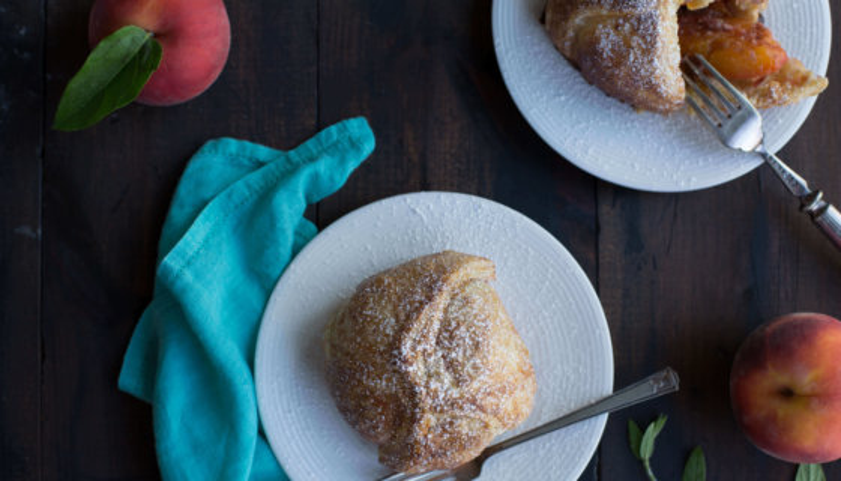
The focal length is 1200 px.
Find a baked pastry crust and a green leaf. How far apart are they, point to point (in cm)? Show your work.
Baked pastry crust: at (428, 363), depth ≈ 62.7 cm
Green leaf: at (108, 78), depth ≈ 63.4 cm
Offset across the image ≈ 22.5 cm
Depth offset = 63.4 − 62.7 = 0.7 cm
Total distance = √(offset across the image² + depth offset²) = √(22.5² + 0.7²) = 22.5 cm
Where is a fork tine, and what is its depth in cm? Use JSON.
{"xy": [717, 77], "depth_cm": 66.4}
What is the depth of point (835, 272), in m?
0.724
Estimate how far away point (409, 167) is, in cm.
70.7
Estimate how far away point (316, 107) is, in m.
0.705
